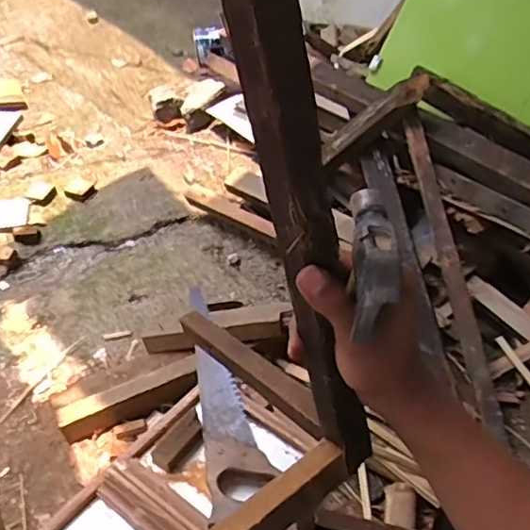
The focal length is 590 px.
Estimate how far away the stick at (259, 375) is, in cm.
56.1
